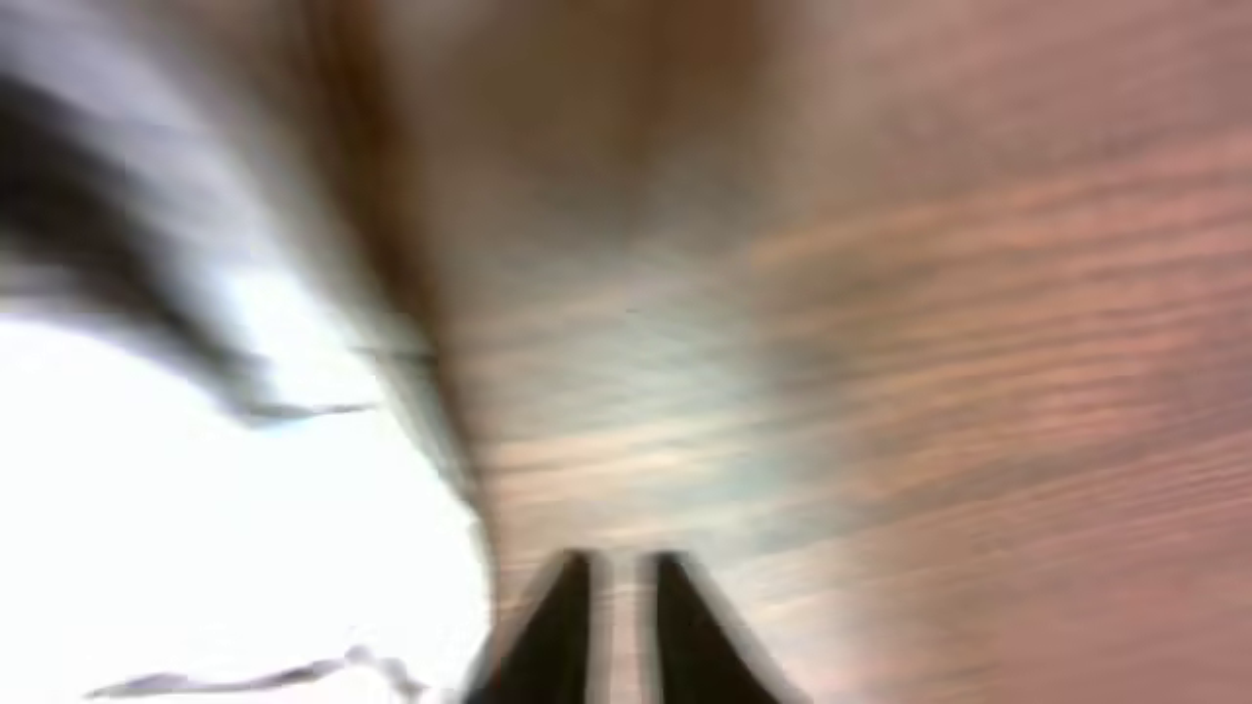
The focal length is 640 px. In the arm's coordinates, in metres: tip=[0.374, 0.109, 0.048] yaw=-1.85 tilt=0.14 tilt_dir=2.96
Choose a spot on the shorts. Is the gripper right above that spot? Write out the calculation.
Shorts: pixel (196, 511)
Spot straight below the gripper: (618, 372)
Gap right in the picture ≈ -0.109 m
Gap up in the picture ≈ -0.043 m
Picture right, in the arm's axes = (cos(yaw), sin(yaw)) = (cos(-1.85), sin(-1.85)) = (-0.276, -0.961)
Picture up, in the arm's axes = (-sin(yaw), cos(yaw)) = (0.961, -0.276)
Move = gap right · picture right + gap up · picture up = -0.109 · (-0.276, -0.961) + (-0.043) · (0.961, -0.276) = (-0.011, 0.117) m
New position = tip + move = (0.374, 0.109) + (-0.011, 0.117) = (0.363, 0.226) m
Distance to move = √((-0.011)² + 0.117²) = 0.118 m
Lined up (within 0.02 m)? 0.118 ≥ 0.02, so no
